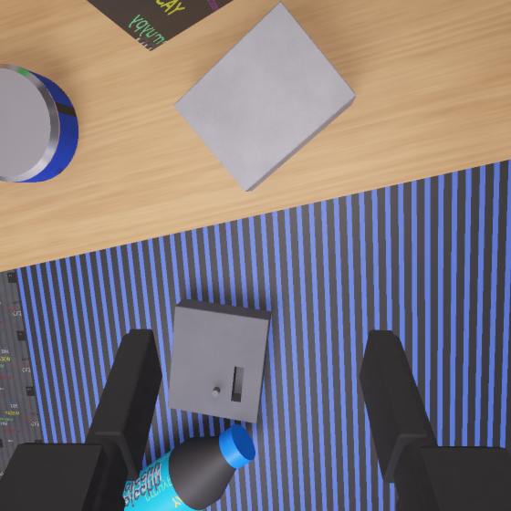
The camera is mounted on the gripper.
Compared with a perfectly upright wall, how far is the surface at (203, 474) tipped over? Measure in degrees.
61
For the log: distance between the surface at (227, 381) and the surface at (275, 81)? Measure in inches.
9
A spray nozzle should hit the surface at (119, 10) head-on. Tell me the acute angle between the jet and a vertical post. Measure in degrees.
90
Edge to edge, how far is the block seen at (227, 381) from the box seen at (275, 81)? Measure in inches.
4
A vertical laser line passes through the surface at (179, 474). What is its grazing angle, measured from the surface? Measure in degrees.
55
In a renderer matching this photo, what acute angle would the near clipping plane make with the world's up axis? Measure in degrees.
77
